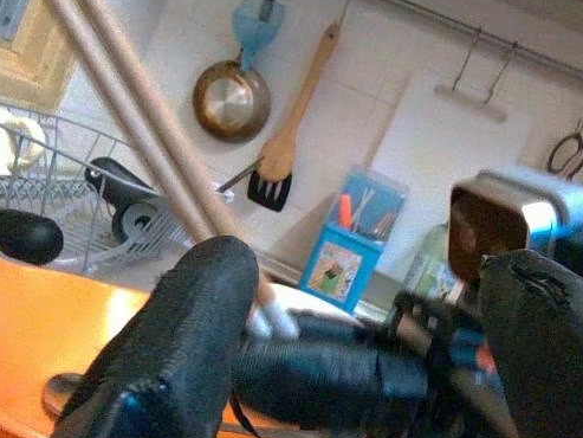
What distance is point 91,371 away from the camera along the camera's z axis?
0.066 metres

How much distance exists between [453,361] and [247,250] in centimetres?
9.4

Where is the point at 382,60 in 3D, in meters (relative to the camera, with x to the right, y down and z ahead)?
(0.153, -0.263, 0.786)

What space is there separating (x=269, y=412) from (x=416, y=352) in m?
0.060

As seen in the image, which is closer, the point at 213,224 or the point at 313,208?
the point at 213,224

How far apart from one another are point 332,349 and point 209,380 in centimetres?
8.2

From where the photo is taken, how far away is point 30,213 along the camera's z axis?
43.8 centimetres

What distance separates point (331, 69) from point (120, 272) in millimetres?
490

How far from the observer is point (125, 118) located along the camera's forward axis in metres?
0.119

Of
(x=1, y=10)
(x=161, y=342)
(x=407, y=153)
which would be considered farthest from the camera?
(x=407, y=153)

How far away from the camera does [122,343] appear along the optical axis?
68 mm

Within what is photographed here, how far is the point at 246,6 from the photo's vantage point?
2.598 feet

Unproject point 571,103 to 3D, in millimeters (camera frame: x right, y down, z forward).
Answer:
(453, -186, 734)

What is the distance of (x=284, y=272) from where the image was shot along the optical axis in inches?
33.30

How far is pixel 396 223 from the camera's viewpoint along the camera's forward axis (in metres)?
0.747

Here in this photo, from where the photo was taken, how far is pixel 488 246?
0.167 metres

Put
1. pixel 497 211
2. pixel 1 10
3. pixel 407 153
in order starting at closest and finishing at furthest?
pixel 497 211 < pixel 1 10 < pixel 407 153

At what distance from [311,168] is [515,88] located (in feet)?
1.184

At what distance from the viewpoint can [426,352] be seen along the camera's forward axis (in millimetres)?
165

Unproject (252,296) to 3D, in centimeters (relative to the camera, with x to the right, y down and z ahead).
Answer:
(-0.8, 1.6, 9.8)

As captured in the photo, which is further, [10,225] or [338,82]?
[338,82]

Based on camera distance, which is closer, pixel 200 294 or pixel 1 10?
pixel 200 294

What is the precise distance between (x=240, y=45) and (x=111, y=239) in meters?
0.417
